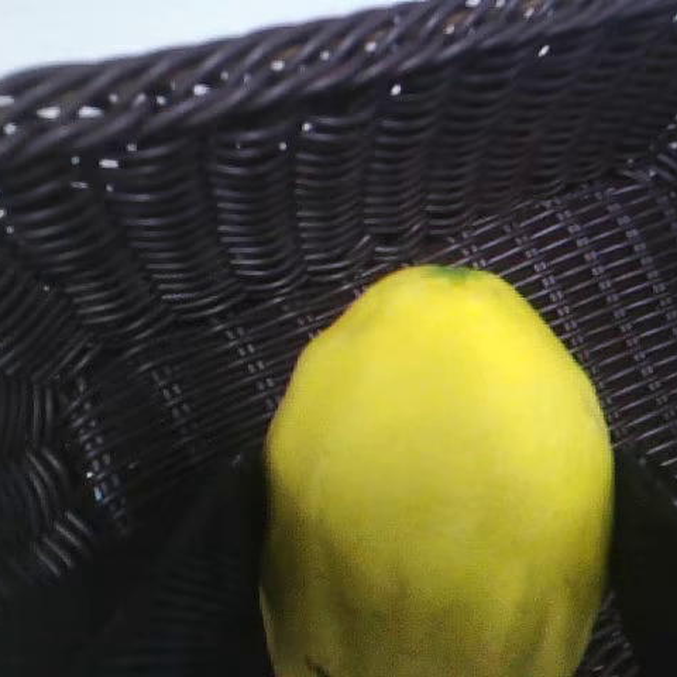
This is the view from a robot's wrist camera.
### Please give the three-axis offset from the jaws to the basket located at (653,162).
Using the gripper's own axes, the move from the fingertips to the basket is 3.2 inches to the right, 1.4 inches up and 6.3 inches forward.

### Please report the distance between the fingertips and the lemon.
Straight-line range from the fingertips to the lemon: 1.0 inches.

